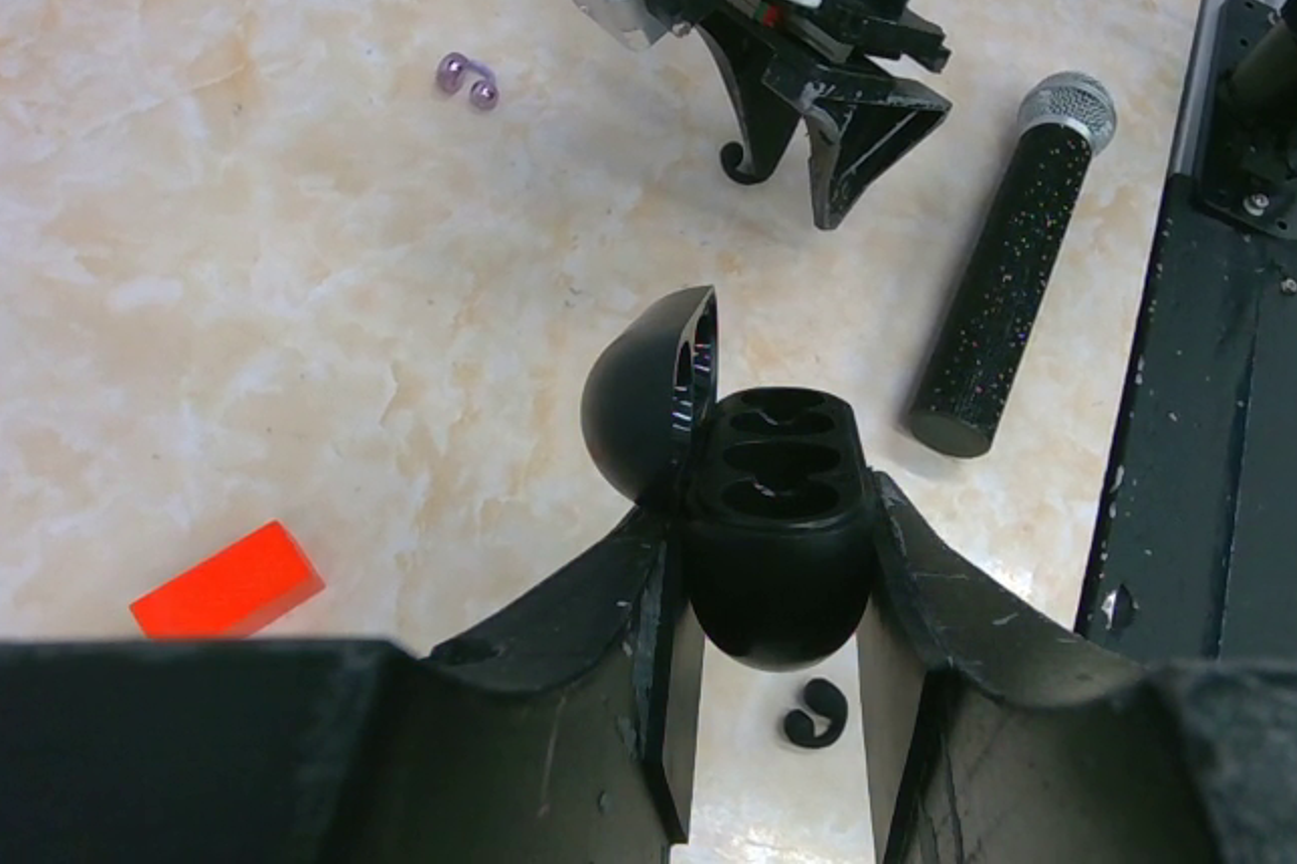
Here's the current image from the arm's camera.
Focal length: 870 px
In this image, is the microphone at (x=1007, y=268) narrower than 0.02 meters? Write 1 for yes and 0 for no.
0
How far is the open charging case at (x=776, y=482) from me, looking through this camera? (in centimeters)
approx. 11.9 centimeters
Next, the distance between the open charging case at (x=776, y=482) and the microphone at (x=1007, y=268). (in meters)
approx. 0.321 meters
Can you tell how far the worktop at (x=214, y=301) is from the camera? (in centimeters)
approx. 35.3 centimeters
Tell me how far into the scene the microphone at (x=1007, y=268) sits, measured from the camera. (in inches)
approx. 16.3 inches
